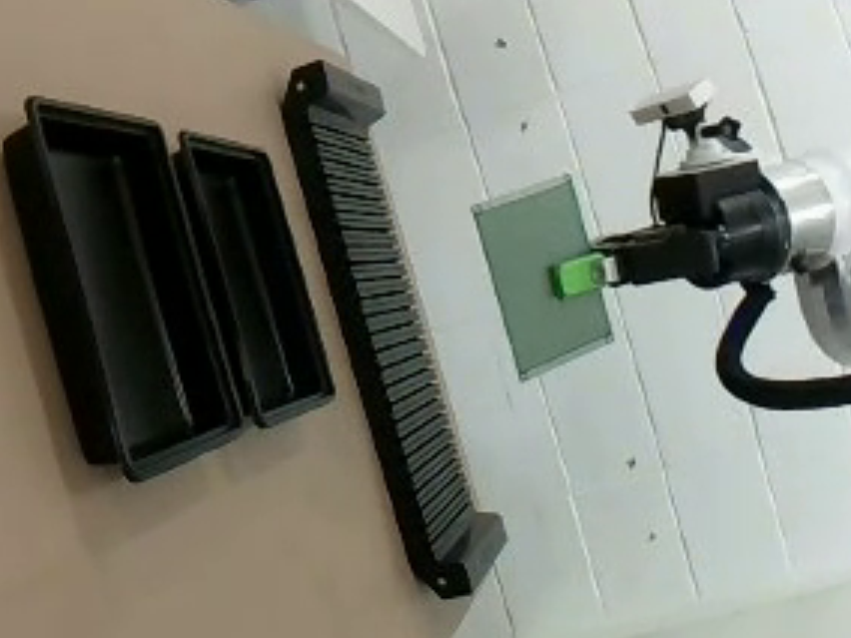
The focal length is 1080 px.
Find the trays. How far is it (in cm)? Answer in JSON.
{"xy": [169, 280], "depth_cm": 60.4}
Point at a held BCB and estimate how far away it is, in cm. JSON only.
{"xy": [543, 280], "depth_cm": 69.6}
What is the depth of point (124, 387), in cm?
54.9
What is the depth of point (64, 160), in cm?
54.3
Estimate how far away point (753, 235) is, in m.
0.72
